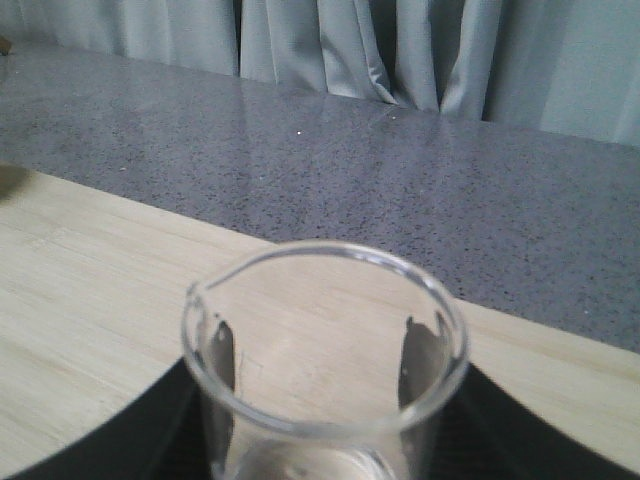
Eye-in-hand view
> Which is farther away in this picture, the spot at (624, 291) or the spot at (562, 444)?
spot at (624, 291)
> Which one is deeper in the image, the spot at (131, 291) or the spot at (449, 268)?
spot at (449, 268)
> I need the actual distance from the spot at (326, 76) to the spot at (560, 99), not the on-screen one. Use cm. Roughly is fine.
24
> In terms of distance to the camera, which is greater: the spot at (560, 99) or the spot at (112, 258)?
spot at (560, 99)
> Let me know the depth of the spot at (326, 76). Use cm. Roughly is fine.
54
